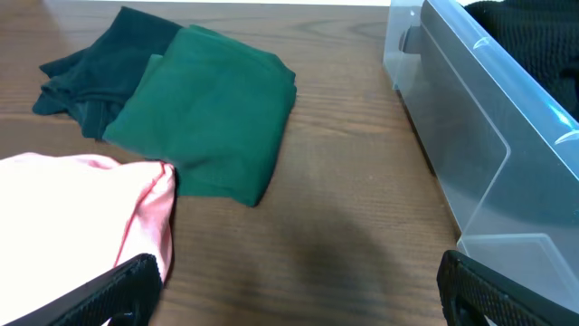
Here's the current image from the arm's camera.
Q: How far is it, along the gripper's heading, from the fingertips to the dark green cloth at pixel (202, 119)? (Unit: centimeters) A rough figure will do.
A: 16
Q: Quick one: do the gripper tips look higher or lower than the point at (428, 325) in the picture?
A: higher
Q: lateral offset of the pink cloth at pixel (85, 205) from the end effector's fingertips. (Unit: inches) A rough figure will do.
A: left 6
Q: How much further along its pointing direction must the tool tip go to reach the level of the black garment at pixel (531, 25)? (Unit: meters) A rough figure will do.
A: 0.20
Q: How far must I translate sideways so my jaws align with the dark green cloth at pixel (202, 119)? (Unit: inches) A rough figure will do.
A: left 3
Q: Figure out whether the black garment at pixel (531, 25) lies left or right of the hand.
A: right
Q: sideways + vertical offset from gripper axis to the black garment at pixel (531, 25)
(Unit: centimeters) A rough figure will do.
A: right 20, up 7
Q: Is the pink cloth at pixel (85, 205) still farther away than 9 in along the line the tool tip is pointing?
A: no
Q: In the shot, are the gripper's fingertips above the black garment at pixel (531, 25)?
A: no
